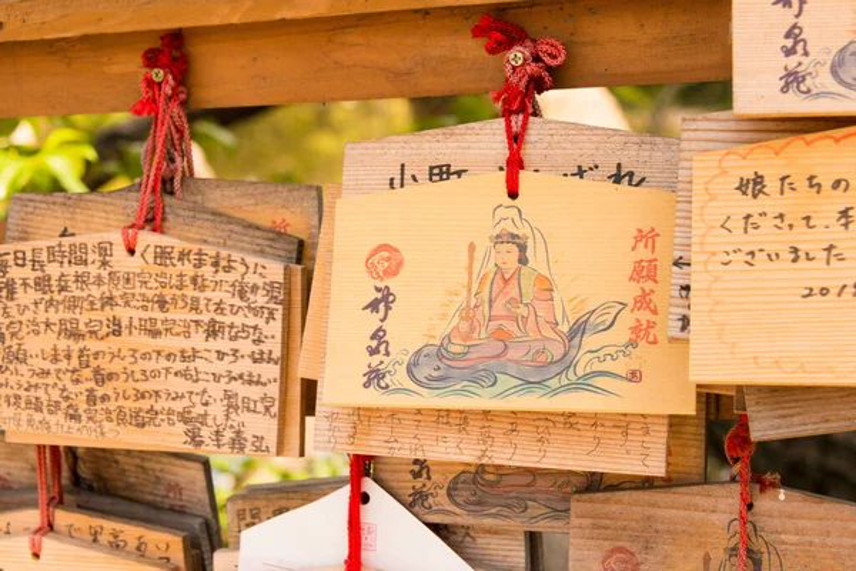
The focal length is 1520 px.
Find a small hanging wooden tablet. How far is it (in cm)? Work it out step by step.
Location: (505, 299)
Endpoints: (331, 296), (668, 301)
Apparent size = sqrt((668 - 331)**2 + (301 - 296)**2) = 337 px
Physical size ~ 12.6 cm
Distance from the camera = focal length * physical size / apparent size = 1520 * 12.6 / 337 = 56.8 cm
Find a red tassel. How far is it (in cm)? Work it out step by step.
Location: (518, 83)
Endpoints: (518, 26), (518, 194)
Apparent size = 194 - 26 = 168 px
Physical size ~ 6.6 cm
Distance from the camera = focal length * physical size / apparent size = 1520 * 6.6 / 168 = 59.7 cm
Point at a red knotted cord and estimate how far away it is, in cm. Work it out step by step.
Location: (163, 132)
Endpoints: (131, 251), (174, 32)
Apparent size = sqrt((174 - 131)**2 + (251 - 32)**2) = 223 px
Physical size ~ 10.0 cm
Distance from the camera = focal length * physical size / apparent size = 1520 * 10.0 / 223 = 68.2 cm
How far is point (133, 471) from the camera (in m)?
0.75
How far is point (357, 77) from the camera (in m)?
0.66
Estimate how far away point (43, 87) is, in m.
0.72
